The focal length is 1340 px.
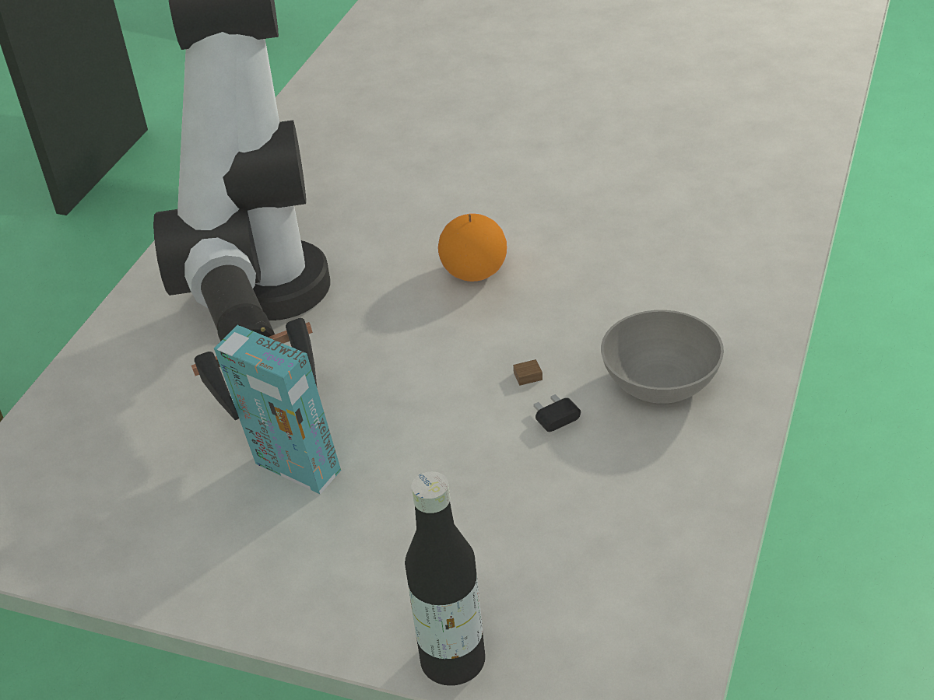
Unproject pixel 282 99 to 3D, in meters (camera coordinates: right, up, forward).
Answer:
(-0.279, 0.378, 2.023)

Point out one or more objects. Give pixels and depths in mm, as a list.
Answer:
- bowl (661, 355): 1513 mm
- plug (556, 413): 1438 mm

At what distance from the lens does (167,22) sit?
4098mm

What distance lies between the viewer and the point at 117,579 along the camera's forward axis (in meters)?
1.331

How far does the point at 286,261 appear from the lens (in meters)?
1.601

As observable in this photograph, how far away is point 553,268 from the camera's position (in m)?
1.660

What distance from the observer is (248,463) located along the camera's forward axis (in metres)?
1.440

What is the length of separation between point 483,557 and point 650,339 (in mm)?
349

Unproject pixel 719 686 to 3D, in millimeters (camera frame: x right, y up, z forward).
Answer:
(224, -298, 1186)

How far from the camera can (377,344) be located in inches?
61.97

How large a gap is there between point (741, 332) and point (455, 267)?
1.136 ft

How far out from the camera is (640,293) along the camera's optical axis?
1611mm

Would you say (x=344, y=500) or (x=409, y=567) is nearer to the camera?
(x=409, y=567)

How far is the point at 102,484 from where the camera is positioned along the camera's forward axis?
4.701ft

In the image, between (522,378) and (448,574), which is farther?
(522,378)

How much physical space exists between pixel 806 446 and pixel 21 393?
1.619m

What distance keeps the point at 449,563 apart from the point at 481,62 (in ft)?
3.736

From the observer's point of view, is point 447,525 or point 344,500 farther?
point 344,500
